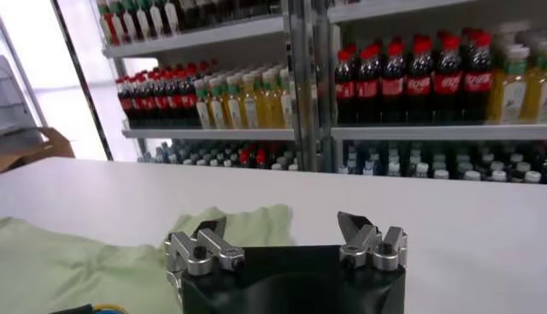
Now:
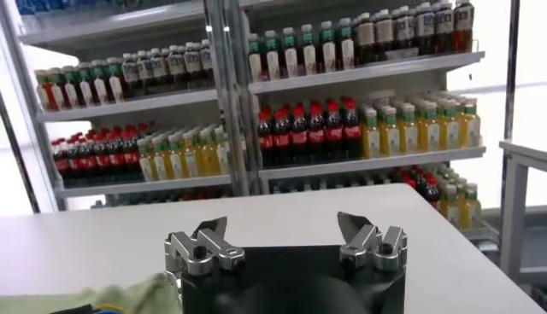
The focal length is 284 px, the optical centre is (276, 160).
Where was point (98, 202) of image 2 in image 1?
[164, 144]
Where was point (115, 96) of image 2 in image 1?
[171, 28]
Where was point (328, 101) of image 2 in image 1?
[443, 35]
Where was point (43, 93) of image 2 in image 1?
[105, 25]
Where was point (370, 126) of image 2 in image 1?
[512, 75]
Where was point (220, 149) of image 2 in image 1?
[286, 97]
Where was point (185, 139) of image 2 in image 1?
[245, 82]
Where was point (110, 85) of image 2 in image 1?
[166, 14]
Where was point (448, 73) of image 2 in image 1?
out of view
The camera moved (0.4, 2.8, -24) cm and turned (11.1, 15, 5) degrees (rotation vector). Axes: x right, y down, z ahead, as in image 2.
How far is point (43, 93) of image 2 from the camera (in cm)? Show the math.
Same point in image 1: (105, 25)
Lens distortion: small
With the camera's turn undone = (105, 25) rotated by (-11.1, -15, -5) degrees = (-11, 86)
Parallax in x = -11 - 43 = -54 px
Pixels from centre = -11 - 276 = -287 px
Depth = (focal length * move right - pixels from centre * move ahead) / parallax = (284 * 0.4 - (-287) * (-24)) / (-54) = (113.6 - 6888) / (-54) = -6774.4 / (-54) = 125.5 cm
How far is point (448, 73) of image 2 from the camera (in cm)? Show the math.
Same point in image 1: out of view, so can't triangulate
Depth ≈ 134.9 cm
